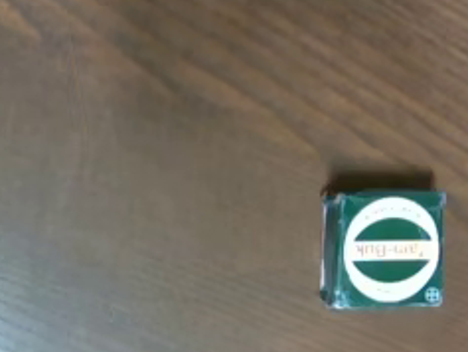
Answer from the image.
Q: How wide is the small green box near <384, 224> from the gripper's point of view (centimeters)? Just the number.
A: 6.6
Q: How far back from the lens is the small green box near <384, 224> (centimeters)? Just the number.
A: 34.2
